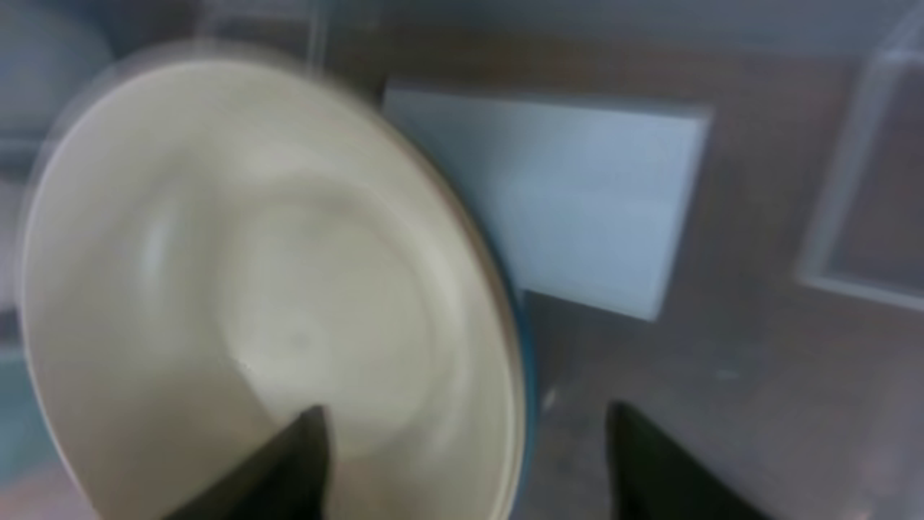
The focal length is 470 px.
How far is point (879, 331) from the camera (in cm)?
14.5
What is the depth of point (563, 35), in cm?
16.9
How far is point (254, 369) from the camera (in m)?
0.227
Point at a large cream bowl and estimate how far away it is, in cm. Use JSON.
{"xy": [260, 302], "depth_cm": 21.9}
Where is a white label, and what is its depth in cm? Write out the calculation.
Position in the image: (579, 202)
Edge pixels: (535, 290), (548, 101)
Apparent size = sqrt((548 - 535)**2 + (290 - 101)**2) = 189 px
True size ~ 7.2 cm
Depth = focal length * true size / apparent size = 470 * 7.2 / 189 = 17.9 cm
